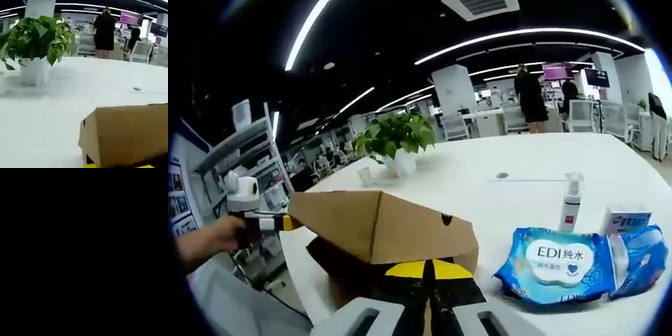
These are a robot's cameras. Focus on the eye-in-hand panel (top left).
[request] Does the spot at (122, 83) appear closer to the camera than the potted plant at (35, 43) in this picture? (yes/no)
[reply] No.
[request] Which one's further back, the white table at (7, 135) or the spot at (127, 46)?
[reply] The more distant is the spot at (127, 46).
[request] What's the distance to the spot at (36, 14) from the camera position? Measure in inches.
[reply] Its depth is about 181.0 inches.
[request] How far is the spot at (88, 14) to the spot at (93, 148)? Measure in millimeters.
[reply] The distance is about 7101 millimeters.
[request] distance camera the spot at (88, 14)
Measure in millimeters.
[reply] I'd say 6204 millimeters.
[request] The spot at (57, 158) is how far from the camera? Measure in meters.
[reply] It's roughly 0.253 meters from the lens.
